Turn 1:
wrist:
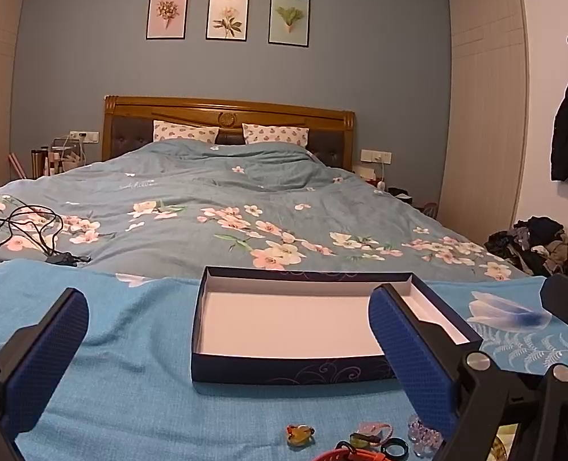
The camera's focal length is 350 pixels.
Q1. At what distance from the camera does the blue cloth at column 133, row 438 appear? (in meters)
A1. 0.20 m

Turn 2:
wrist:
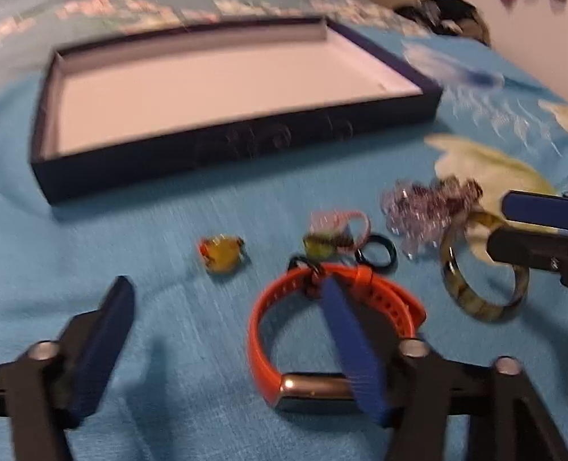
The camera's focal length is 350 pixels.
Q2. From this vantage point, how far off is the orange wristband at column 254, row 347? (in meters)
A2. 0.12 m

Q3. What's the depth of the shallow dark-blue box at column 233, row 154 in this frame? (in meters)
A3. 0.20 m

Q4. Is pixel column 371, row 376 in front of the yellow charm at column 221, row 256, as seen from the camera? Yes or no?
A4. yes

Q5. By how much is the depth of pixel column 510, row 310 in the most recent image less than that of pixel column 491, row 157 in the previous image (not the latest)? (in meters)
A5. 1.89 m

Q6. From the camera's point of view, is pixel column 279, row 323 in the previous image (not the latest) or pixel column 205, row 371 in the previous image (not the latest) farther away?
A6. pixel column 279, row 323 in the previous image (not the latest)

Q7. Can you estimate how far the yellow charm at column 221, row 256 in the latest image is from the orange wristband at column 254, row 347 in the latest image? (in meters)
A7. 0.05 m

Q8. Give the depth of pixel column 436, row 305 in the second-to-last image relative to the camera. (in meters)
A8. 0.42 m

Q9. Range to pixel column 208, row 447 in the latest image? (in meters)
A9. 0.11 m

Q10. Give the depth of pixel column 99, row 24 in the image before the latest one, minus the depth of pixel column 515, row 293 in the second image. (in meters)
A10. 1.83 m

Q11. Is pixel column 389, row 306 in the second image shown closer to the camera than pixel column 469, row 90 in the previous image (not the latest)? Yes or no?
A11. yes

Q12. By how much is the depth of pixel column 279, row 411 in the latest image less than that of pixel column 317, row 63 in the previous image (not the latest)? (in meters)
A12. 2.18 m

